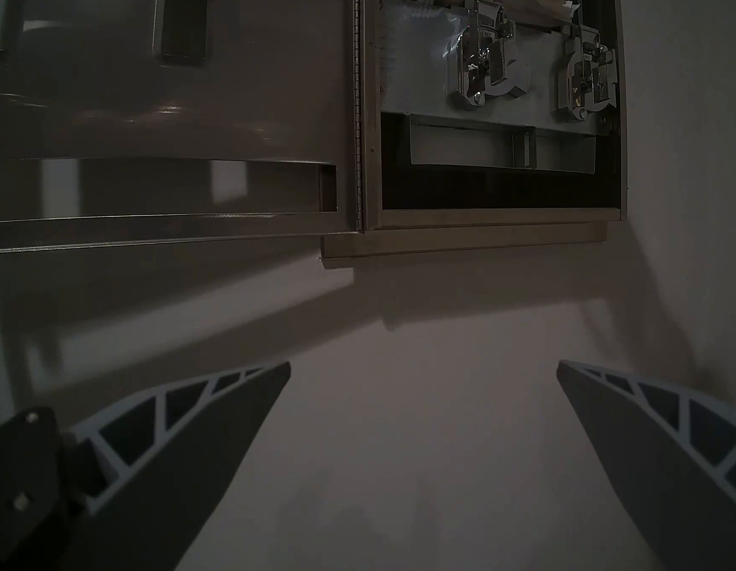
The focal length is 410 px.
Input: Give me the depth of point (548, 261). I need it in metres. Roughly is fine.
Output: ~0.44 m
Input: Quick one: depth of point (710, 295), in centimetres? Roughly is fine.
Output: ~55 cm
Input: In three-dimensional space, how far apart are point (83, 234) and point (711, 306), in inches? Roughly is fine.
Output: ~31 in
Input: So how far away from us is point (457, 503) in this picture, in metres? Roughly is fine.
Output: ~0.44 m
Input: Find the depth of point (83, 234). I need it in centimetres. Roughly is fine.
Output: ~24 cm
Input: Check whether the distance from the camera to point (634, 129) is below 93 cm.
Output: yes
